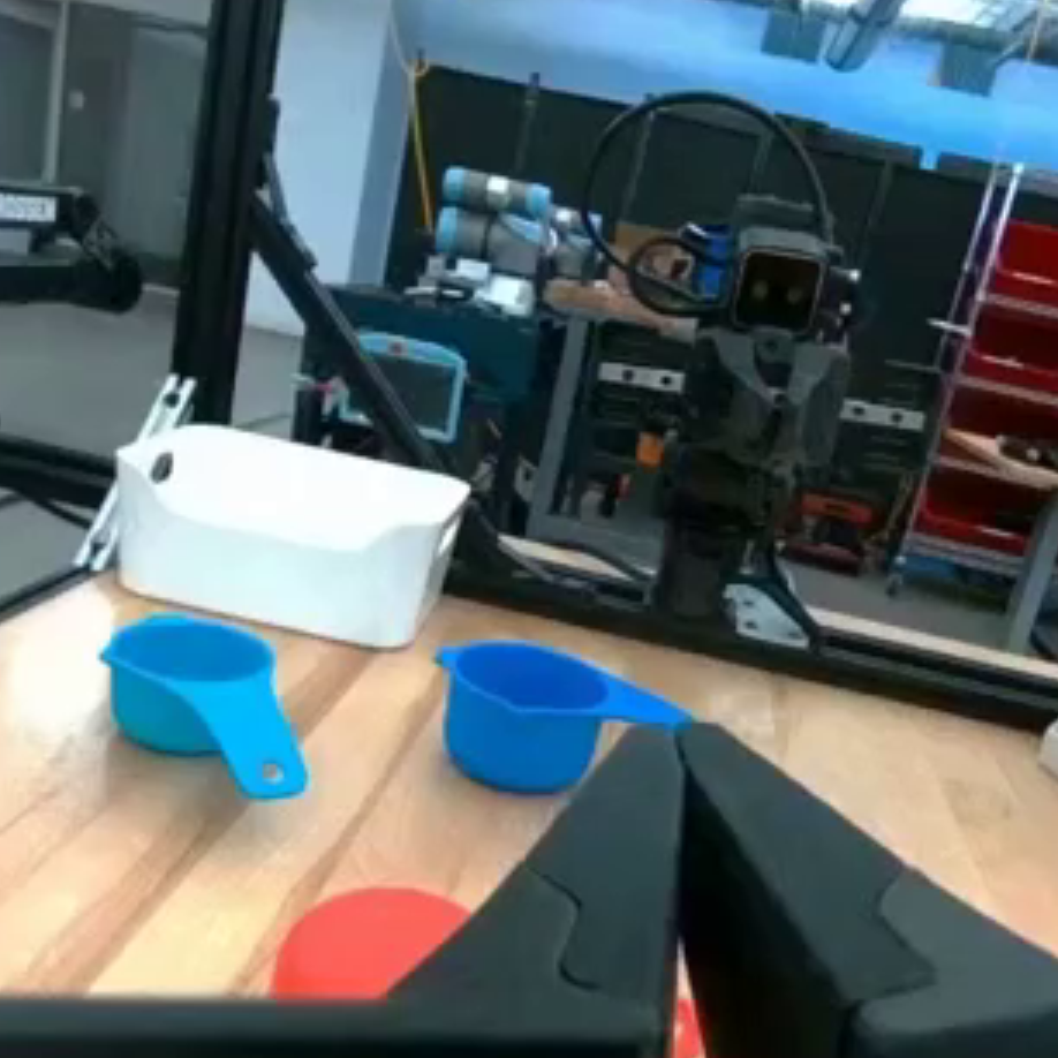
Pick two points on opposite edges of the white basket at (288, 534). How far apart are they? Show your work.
Physical size ~ 18.5 cm
Edge pixels: (122, 499), (443, 569)
Size in the image = sqrt((443 - 122)**2 + (569 - 499)**2) = 329 px
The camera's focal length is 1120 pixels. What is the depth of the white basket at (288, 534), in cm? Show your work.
Depth = focal length * physical size / size in the image = 1120 * 18.5 / 329 = 63.0 cm
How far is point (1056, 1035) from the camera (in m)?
0.04
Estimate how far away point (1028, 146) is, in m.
4.70
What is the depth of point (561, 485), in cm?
304.4
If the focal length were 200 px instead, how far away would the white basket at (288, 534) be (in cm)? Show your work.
Depth = focal length * physical size / size in the image = 200 * 18.5 / 329 = 11.2 cm
